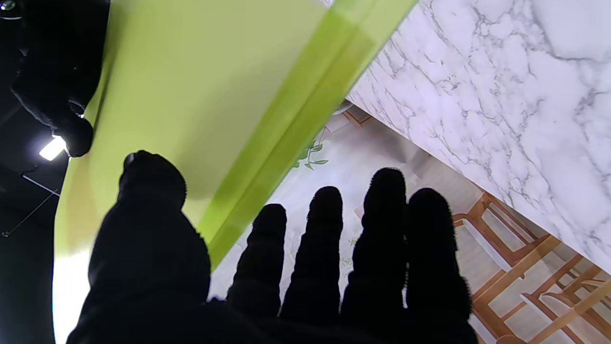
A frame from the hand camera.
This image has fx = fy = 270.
Operator: Which object has the greater depth, the surface at (462, 206) or the surface at (580, 47)?
Robot: the surface at (462, 206)
Operator: Of the two, the surface at (422, 178) and the surface at (489, 275), which one is farther back?
Robot: the surface at (422, 178)
Operator: Tell me the distance from the viewpoint to the surface at (383, 89).
Robot: 50.9 cm
